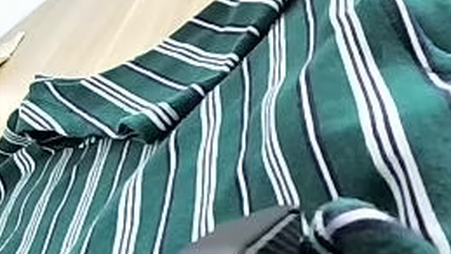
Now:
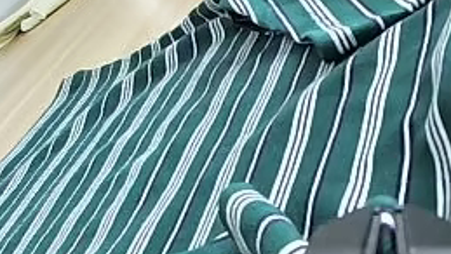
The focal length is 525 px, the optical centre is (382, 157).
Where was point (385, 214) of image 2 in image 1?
moved
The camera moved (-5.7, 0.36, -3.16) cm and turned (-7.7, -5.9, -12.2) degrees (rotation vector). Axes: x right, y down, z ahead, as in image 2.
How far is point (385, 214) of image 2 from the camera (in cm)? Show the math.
Match in image 1: it moved, so can't triangulate
Estimated depth: about 9.5 cm
